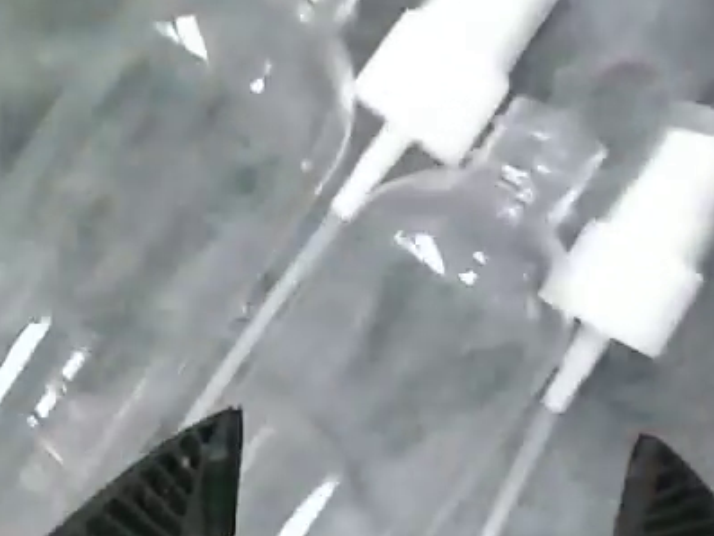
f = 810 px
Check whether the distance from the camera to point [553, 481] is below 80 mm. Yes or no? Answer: No.
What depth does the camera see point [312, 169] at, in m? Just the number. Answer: 0.197
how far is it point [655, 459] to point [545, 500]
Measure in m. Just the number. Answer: 0.095
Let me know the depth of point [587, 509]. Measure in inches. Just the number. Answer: 8.1
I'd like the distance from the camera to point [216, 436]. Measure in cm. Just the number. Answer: 12.3
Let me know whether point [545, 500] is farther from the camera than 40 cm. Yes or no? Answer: No.
